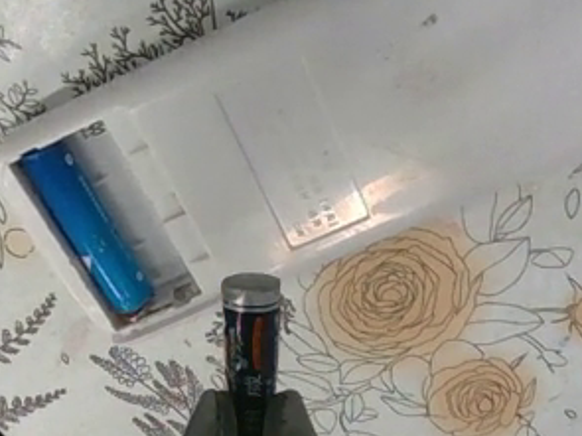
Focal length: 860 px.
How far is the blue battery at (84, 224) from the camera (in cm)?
18.8
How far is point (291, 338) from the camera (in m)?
0.22
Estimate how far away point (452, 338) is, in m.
0.22
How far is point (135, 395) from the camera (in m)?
0.22
